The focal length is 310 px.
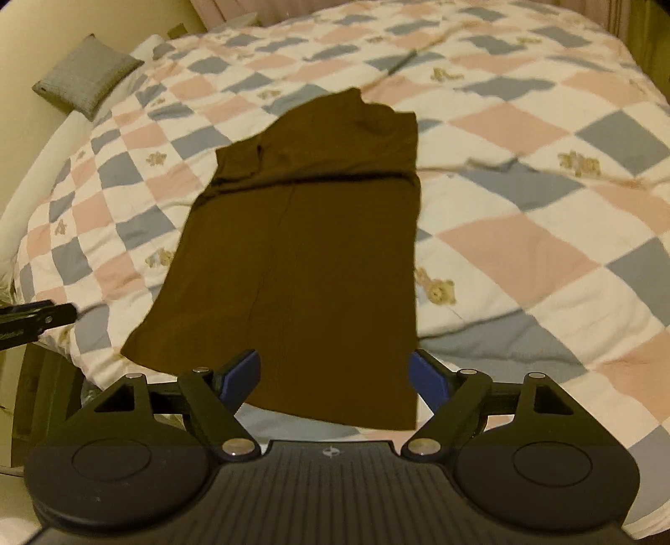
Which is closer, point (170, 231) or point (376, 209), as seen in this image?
point (376, 209)

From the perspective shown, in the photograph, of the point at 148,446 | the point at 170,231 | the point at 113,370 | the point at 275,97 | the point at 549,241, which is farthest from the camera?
the point at 275,97

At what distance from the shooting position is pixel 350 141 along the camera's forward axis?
48.5 cm

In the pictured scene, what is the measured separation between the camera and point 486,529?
0.033m

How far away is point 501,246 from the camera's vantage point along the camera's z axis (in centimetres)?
35.4

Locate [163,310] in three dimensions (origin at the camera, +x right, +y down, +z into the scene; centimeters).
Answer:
(-27.8, 3.5, 45.0)

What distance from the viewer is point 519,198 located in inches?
14.72

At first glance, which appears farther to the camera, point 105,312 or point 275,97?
point 275,97

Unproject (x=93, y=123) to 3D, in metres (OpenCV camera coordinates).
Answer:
(-1.027, -0.699, 0.888)

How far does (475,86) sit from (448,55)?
0.152 m

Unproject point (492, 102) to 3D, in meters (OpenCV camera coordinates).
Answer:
(0.288, -0.341, 0.452)

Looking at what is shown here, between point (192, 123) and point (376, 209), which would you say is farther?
point (192, 123)

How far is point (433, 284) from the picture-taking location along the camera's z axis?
35.5cm

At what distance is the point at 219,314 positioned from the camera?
41.2 cm

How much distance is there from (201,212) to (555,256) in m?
0.579

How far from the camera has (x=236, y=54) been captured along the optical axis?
33.68 inches

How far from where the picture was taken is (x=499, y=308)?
0.328 meters

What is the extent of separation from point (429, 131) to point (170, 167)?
0.592 metres

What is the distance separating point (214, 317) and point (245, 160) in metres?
0.325

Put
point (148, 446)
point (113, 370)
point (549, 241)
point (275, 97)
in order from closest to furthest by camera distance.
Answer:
point (148, 446), point (549, 241), point (113, 370), point (275, 97)

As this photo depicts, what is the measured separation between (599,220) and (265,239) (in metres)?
0.497

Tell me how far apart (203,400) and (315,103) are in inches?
25.15

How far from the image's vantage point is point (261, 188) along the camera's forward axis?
1.664ft
